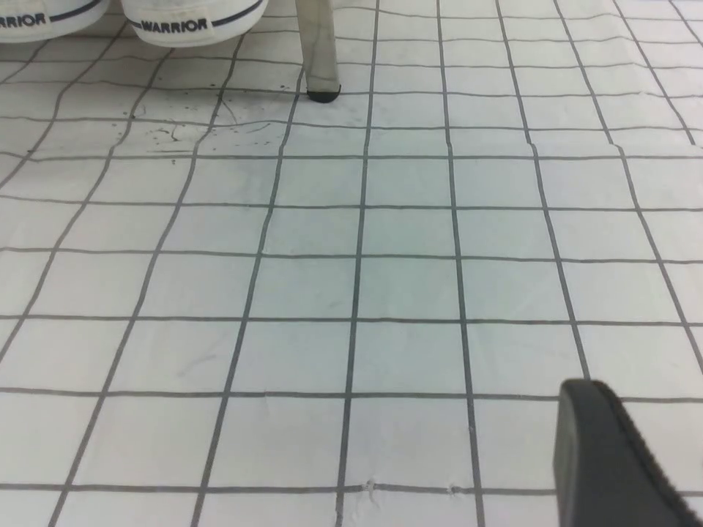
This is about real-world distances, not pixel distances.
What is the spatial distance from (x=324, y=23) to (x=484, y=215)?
0.173 metres

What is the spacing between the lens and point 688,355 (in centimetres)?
27.5

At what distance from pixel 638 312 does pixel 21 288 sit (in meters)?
0.287

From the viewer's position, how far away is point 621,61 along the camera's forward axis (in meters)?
0.469

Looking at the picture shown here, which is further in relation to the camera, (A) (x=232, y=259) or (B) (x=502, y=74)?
(B) (x=502, y=74)

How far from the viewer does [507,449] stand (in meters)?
0.247

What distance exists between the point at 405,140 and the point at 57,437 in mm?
247

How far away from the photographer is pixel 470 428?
10.01 inches

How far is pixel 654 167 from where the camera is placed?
373mm

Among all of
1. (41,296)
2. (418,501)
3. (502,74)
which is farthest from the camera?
(502,74)

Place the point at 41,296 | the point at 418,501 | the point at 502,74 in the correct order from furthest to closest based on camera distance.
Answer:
the point at 502,74 > the point at 41,296 > the point at 418,501

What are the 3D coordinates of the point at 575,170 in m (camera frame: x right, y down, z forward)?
(0.128, -0.053, 0.373)

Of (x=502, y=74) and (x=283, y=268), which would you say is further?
(x=502, y=74)

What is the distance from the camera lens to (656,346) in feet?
0.917

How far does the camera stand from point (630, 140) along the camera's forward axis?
15.54 inches

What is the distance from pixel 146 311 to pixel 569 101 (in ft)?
0.967

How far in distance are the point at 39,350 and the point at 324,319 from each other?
124 mm

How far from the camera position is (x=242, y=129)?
418mm

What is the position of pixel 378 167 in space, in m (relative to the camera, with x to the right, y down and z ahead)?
(0.015, -0.055, 0.383)

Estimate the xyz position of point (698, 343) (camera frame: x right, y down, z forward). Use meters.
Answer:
(0.149, 0.034, 0.279)

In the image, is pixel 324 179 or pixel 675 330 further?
pixel 324 179

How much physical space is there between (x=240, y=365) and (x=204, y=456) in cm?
4.3

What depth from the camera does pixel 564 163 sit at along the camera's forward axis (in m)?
0.379
